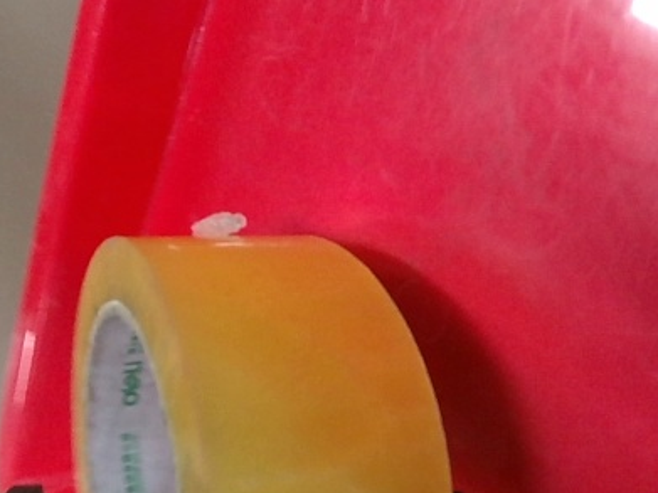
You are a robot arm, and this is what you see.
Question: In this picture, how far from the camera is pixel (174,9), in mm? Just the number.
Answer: 201

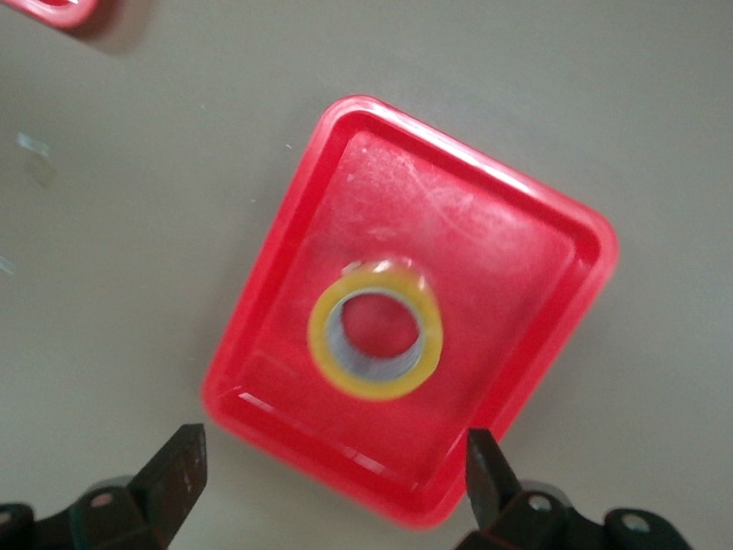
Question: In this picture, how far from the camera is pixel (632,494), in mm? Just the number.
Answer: 413

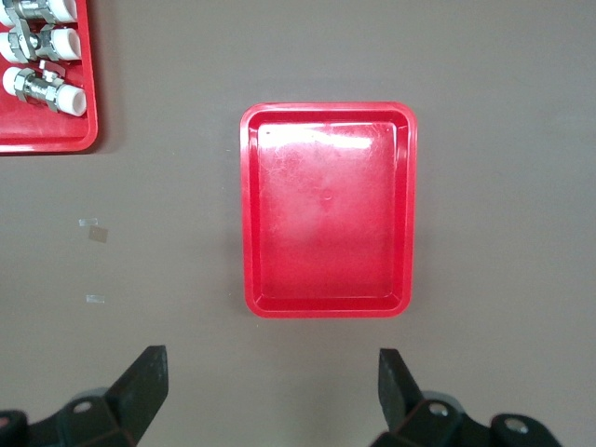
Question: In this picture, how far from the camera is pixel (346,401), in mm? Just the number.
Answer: 626

